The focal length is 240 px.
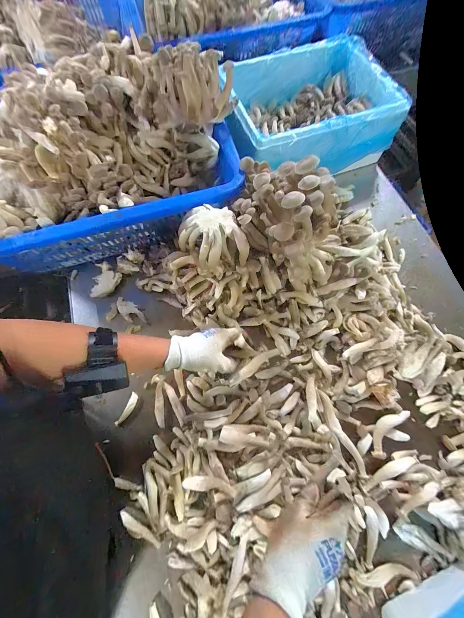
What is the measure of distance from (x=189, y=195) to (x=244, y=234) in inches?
5.03

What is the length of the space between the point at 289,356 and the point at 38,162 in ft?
1.946

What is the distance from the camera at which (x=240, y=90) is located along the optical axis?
66.6cm

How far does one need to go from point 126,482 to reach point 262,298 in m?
0.441

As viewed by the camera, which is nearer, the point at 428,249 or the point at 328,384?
the point at 328,384

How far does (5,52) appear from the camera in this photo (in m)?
0.601

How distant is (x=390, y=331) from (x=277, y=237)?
30.9cm

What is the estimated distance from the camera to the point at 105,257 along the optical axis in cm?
58.5

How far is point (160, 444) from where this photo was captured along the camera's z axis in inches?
17.35

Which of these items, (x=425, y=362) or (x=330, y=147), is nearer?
(x=425, y=362)

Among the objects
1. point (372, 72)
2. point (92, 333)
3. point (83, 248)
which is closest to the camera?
point (92, 333)

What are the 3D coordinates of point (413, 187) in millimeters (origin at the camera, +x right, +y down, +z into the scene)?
(957, -642, 1261)

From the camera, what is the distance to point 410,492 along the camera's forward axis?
41.0cm

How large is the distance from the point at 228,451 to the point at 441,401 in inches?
16.60

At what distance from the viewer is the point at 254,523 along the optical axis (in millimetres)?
384

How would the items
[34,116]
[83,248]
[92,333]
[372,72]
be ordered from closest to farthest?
[92,333] < [34,116] < [83,248] < [372,72]

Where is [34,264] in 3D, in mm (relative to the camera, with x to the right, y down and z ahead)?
(-429, -97, 520)

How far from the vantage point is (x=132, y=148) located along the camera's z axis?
1.662 ft

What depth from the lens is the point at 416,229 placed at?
2.039ft

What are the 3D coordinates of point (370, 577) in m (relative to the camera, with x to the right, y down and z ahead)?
(0.218, 0.425, 0.378)

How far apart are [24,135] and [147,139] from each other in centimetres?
21.0

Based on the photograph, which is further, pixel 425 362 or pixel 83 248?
pixel 83 248

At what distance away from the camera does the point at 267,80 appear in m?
0.680
